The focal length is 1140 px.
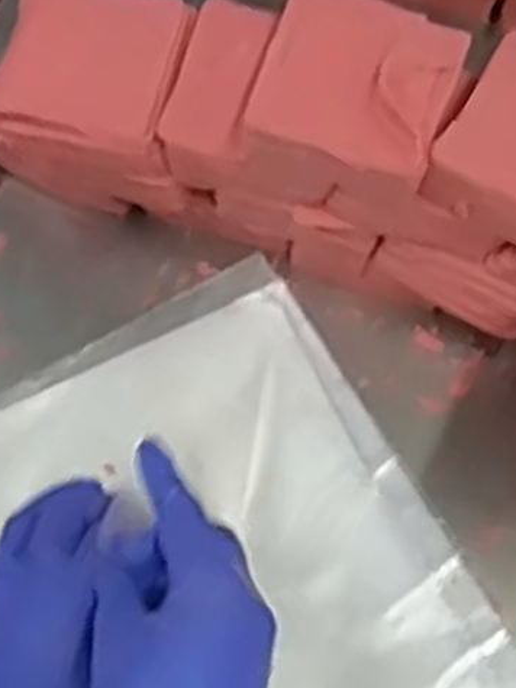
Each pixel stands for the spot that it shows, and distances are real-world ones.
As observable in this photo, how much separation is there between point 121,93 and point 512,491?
0.937ft

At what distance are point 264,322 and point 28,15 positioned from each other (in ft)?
0.677

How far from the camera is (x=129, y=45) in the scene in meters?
0.586

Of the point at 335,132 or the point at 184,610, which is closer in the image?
the point at 184,610

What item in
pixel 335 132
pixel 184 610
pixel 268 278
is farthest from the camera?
pixel 268 278

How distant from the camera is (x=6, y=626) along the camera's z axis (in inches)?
19.33

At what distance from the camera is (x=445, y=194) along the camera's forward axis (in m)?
0.535

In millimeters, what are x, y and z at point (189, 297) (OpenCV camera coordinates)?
(-38, -26, 627)

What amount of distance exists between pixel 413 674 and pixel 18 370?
0.251m

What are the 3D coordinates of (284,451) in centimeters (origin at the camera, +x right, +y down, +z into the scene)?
(1.4, 5.5, 58.5)

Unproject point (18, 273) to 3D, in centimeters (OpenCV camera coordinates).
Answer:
(-13.2, -3.9, 62.9)

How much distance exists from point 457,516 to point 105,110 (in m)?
0.273

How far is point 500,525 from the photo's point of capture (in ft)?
1.889

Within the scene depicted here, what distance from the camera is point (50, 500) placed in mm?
541

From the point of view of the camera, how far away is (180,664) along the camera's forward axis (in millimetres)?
426

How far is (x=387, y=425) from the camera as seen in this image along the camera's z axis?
598 millimetres

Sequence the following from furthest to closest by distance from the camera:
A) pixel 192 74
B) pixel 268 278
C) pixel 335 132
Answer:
pixel 268 278 > pixel 192 74 > pixel 335 132

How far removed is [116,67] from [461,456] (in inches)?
10.58

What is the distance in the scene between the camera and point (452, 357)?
61.3 cm

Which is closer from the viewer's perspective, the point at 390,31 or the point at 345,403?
the point at 390,31

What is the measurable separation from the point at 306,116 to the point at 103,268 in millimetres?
165

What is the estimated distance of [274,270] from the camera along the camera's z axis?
63.4 centimetres
